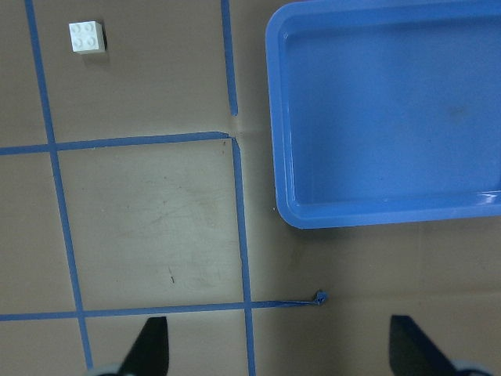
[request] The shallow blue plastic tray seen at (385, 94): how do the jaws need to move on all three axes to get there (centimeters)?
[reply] Right: 15.1 cm, up: 14.2 cm, forward: 31.1 cm.
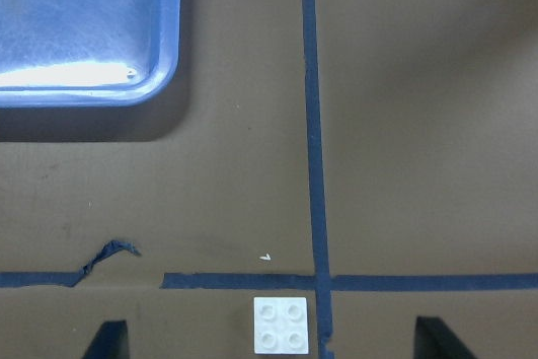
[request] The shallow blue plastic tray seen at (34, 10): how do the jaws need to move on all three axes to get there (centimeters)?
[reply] Left: 16.9 cm, up: 15.1 cm, forward: 22.6 cm.
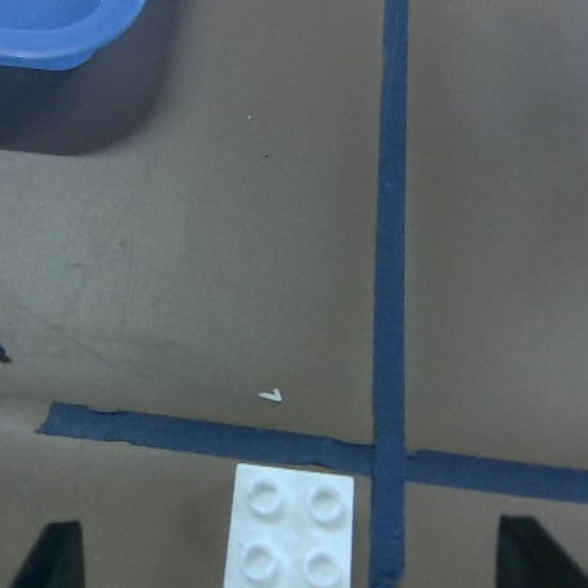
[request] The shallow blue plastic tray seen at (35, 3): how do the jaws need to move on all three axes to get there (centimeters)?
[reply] Left: 9.5 cm, up: 16.1 cm, forward: 13.8 cm.
